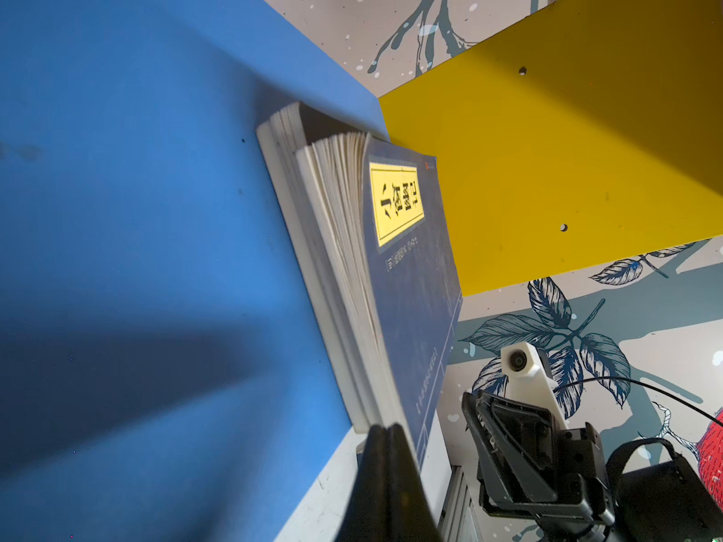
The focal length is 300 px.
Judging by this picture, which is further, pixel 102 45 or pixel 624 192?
pixel 624 192

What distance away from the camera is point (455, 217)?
0.930 feet

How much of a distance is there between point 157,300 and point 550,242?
279mm

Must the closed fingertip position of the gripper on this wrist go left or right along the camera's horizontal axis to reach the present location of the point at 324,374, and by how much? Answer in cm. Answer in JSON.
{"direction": "left", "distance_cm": 2.2}

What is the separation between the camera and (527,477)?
0.220m

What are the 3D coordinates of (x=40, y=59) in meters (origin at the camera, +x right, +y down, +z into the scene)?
(-0.070, -0.044, 0.072)

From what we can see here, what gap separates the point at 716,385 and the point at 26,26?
802 mm

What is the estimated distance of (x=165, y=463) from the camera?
3.01 inches

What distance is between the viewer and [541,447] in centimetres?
23.9

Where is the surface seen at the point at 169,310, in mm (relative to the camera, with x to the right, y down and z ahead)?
(-50, 10, 84)

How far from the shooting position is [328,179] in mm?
107

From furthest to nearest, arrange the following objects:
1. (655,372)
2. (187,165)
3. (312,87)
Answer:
(655,372) → (312,87) → (187,165)

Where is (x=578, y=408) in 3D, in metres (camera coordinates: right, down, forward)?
(0.422, 0.249, 0.567)

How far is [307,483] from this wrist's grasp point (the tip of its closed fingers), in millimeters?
37

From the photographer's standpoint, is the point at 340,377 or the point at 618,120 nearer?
the point at 340,377

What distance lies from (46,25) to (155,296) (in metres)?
0.062

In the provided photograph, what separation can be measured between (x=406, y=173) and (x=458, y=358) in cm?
59.0

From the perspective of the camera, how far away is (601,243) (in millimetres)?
239

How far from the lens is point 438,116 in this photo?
0.276 m

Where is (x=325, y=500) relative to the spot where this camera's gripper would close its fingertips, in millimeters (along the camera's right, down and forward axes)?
(-41, 165, 219)

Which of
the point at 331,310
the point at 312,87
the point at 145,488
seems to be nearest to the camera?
the point at 145,488

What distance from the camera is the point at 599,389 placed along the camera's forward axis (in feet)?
1.791

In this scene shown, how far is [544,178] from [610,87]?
0.075m

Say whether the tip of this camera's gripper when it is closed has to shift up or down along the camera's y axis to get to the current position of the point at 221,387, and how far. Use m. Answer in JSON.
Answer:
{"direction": "up", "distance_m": 0.017}

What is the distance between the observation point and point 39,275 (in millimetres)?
65

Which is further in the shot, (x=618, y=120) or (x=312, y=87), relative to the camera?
(x=618, y=120)

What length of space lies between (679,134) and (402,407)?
27.8 centimetres
